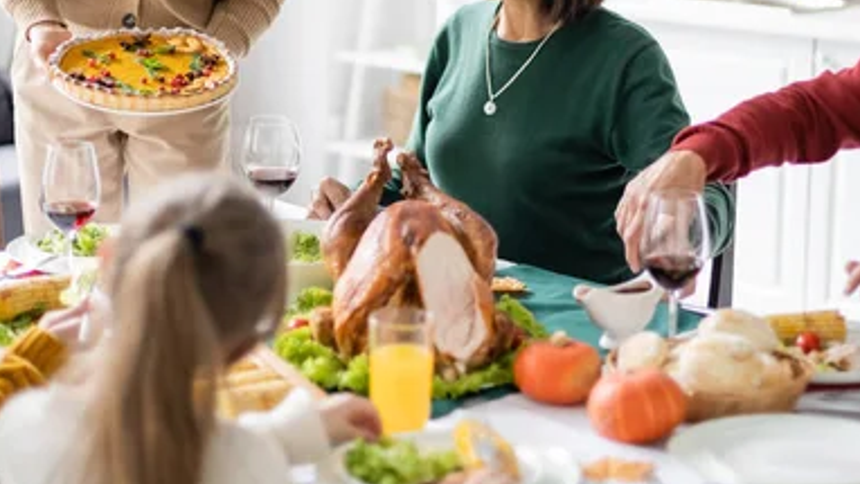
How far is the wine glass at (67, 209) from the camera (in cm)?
228.9
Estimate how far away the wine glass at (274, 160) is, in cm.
250.8
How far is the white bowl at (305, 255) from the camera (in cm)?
238.9
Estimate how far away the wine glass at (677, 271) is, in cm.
201.8
